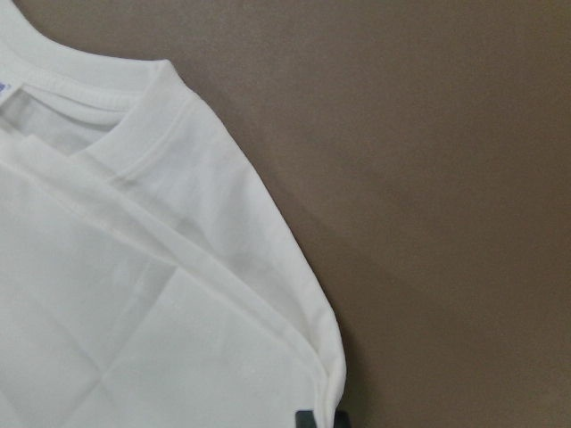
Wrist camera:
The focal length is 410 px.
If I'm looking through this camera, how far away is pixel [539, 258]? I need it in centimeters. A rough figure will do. About 17 cm
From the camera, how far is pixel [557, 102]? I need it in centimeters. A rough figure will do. About 18 cm
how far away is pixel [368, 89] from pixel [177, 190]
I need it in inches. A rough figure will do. About 4 in
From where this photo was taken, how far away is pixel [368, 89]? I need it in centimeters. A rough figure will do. About 19 cm
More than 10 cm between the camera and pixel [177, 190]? Yep
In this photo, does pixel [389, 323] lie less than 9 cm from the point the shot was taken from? Nope
